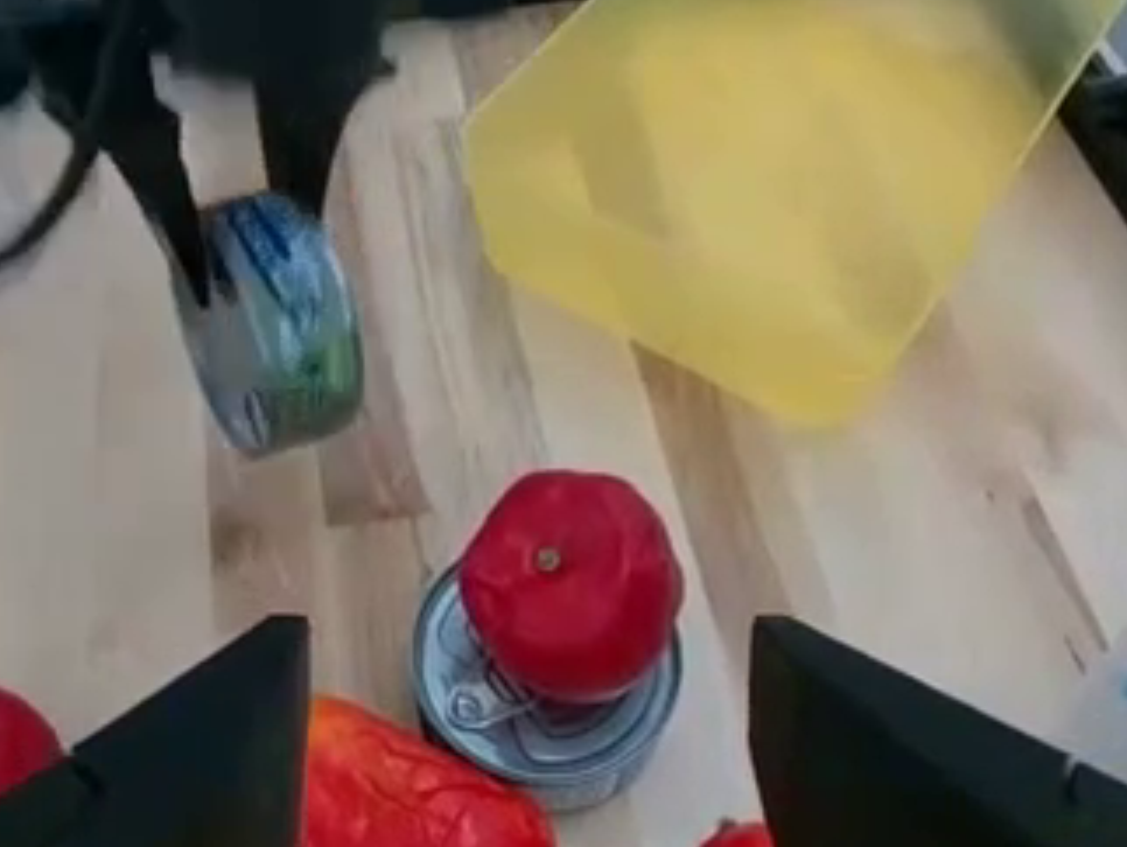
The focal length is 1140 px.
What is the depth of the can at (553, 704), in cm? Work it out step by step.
Physical size ≈ 8.0 cm
Edge pixels: (415, 663), (660, 737)
Size in the image = √((660 - 415)² + (737 - 663)²) = 256 px
Depth = focal length × physical size / size in the image = 1140 × 8.0 / 256 = 35.6 cm
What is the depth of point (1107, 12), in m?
0.48
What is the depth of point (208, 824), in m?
0.07
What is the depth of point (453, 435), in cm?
44.7
